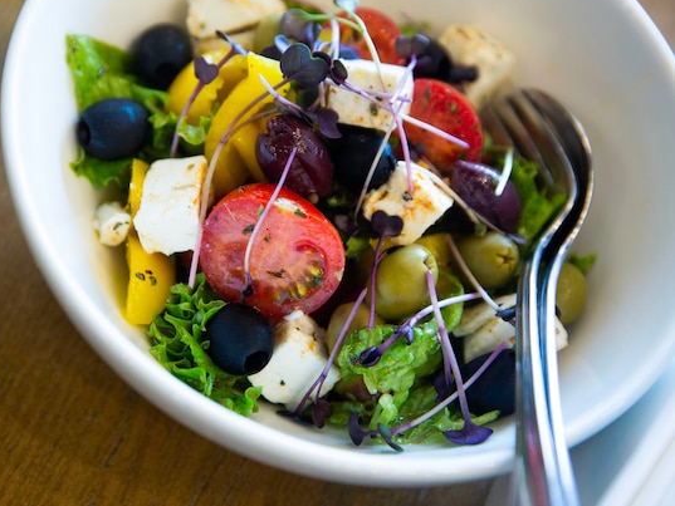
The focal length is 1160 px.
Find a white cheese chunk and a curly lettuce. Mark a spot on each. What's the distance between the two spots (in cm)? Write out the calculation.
White cheese chunk: pixel (494, 329), depth ≈ 26.9 cm
Curly lettuce: pixel (121, 83), depth ≈ 29.4 cm
Offset across the image ≈ 10.8 cm
Depth offset = 29.4 - 26.9 = 2.5 cm
Distance = √(offset across the image² + depth offset²) = √(10.8² + 2.5²) = 11.1 cm
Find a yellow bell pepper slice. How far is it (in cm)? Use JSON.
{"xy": [145, 265], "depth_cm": 26.7}
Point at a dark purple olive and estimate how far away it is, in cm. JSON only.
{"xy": [304, 160], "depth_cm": 26.4}
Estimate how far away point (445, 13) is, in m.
0.318
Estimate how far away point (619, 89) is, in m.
0.289
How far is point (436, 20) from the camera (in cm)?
32.0
